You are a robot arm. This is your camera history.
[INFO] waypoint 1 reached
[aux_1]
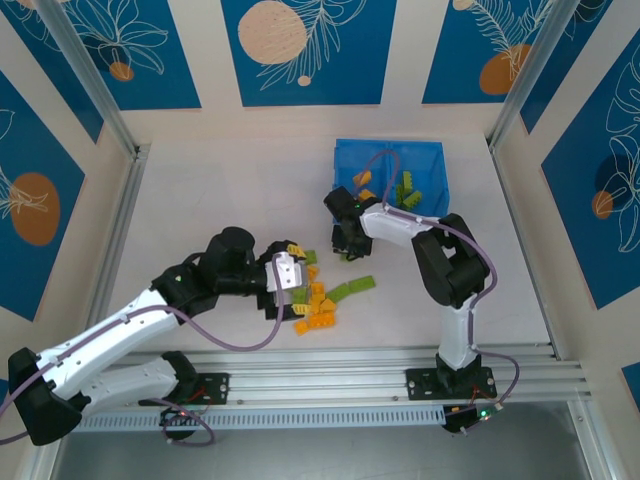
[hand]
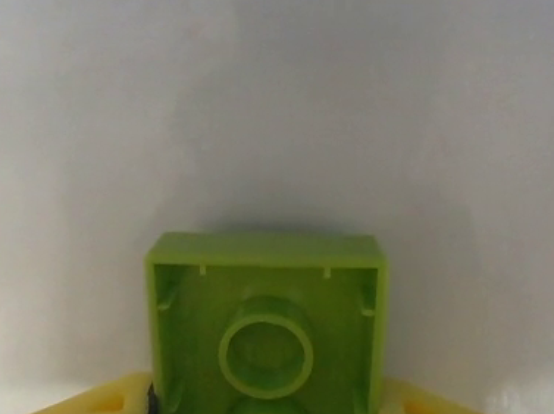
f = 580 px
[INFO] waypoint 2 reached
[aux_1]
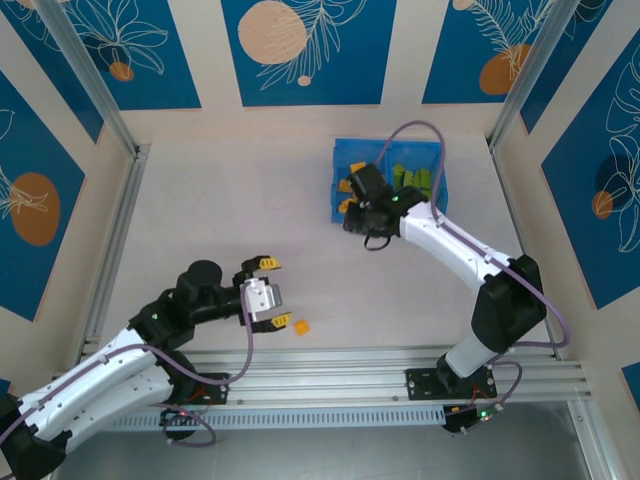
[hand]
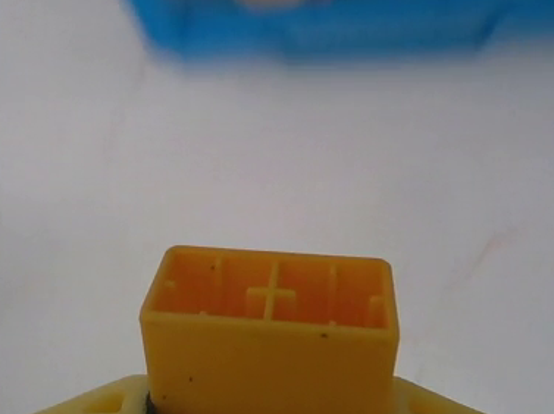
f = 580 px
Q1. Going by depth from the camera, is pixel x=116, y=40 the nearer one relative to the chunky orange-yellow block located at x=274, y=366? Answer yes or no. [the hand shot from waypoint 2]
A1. no

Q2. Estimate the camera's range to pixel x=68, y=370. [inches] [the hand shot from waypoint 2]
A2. Relative to the camera, pixel x=68, y=370 sits at a depth of 10.5 inches.

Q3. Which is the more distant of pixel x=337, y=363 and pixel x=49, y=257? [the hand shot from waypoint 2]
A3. Of the two, pixel x=337, y=363 and pixel x=49, y=257, the farther is pixel x=49, y=257.

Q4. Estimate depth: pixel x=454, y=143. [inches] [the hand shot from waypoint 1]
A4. Looking through the camera, pixel x=454, y=143 is about 3.3 inches away.

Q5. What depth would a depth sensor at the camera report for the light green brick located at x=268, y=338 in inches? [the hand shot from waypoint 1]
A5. From where the picture was taken, the light green brick located at x=268, y=338 is about 3.2 inches away.

